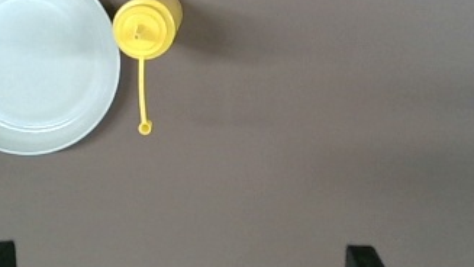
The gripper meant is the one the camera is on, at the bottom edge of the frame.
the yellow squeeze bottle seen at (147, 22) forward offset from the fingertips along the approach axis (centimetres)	26
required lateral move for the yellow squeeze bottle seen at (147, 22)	left
